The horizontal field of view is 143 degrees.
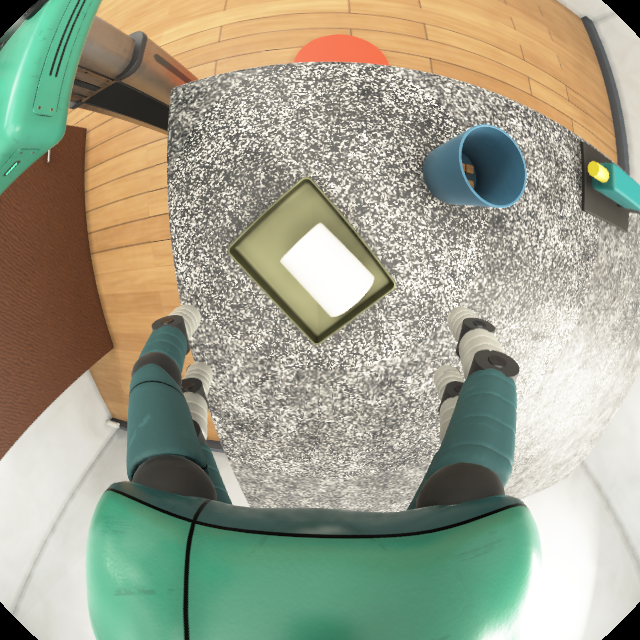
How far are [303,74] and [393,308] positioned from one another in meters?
0.357

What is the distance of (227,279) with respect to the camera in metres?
0.348

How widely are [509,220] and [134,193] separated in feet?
4.865

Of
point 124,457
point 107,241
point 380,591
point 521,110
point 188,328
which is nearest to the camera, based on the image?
point 380,591

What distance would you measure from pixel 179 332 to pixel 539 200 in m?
0.490

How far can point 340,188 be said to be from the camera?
0.295 meters

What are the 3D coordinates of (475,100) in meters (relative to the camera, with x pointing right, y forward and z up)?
(0.224, 0.224, 0.316)

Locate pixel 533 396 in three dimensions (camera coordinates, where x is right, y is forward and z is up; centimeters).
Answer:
(49.3, 43.1, -17.7)

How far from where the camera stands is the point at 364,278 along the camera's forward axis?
279 mm

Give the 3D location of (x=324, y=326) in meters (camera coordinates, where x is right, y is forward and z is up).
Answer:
(0.006, 0.370, -0.009)

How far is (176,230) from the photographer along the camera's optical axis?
1.045 ft

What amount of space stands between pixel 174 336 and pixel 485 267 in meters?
0.396

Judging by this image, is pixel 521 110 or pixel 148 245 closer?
pixel 521 110

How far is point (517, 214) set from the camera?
0.948ft

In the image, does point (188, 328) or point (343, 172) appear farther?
point (343, 172)

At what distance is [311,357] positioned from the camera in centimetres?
39.5

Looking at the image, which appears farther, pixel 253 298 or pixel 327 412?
pixel 327 412

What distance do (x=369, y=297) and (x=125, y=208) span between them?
4.515 ft

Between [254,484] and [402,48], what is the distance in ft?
5.783

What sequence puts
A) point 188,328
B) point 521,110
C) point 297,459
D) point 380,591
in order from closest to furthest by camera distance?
point 380,591 < point 188,328 < point 521,110 < point 297,459

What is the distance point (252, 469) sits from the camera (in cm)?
53.1

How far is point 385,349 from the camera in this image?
0.386 metres

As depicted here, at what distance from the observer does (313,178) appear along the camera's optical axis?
291 mm
